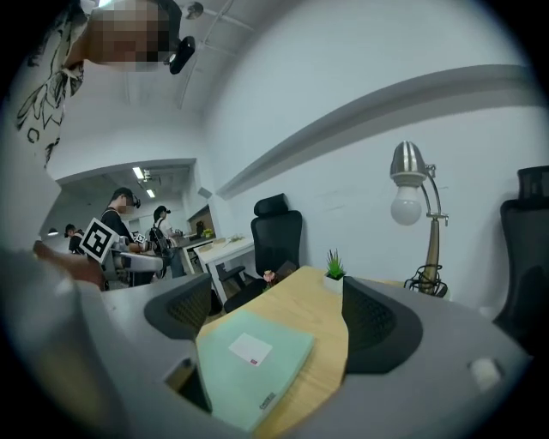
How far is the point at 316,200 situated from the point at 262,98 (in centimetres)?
91.6

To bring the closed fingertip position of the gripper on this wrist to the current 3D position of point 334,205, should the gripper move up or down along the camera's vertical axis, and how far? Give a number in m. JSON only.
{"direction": "up", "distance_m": 0.121}

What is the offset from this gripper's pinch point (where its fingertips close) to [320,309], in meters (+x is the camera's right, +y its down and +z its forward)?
(0.144, 0.227, 0.223)

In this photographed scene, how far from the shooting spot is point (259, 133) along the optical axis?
927mm

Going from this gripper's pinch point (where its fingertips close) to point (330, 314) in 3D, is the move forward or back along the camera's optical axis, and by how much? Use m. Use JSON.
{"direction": "forward", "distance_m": 0.192}

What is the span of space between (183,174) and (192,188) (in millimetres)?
1353

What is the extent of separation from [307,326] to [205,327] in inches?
12.26

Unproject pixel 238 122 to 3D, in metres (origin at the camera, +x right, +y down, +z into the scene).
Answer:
(-0.352, -0.925, 1.093)

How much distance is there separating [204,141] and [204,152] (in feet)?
0.74

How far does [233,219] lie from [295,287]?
5.257 feet

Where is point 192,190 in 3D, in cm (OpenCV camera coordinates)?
(-238.1, -73.2, 337.2)

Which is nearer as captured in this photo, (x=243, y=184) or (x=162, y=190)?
(x=243, y=184)

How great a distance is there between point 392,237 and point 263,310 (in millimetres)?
735

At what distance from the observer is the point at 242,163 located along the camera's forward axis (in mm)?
1173

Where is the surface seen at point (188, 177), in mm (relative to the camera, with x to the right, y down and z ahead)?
(-2761, -1246, 3620)

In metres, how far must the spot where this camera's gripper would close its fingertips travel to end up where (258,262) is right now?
1.08

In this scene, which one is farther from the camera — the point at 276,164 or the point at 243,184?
the point at 243,184

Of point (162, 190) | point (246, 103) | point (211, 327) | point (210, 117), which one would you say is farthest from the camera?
point (162, 190)

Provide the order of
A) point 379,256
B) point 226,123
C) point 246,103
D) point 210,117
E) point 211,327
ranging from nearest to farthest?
point 211,327 → point 379,256 → point 246,103 → point 226,123 → point 210,117

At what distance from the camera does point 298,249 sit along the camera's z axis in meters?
0.93

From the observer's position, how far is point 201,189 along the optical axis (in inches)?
74.02

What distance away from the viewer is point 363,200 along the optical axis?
2.140 feet

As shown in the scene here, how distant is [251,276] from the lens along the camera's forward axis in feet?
6.27

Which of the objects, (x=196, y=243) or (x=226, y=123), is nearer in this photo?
(x=226, y=123)

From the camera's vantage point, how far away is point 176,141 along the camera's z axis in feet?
5.14

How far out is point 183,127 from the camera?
162.4 centimetres

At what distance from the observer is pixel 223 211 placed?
1.94m
